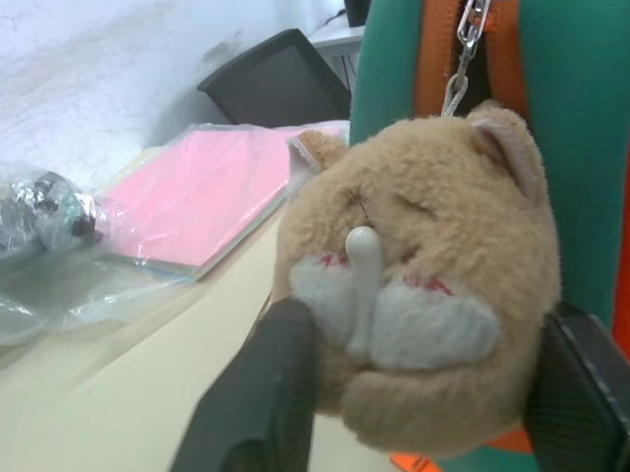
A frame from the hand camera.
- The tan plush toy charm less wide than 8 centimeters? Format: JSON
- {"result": true}
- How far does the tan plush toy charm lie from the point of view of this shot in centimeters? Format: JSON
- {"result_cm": 8.2}
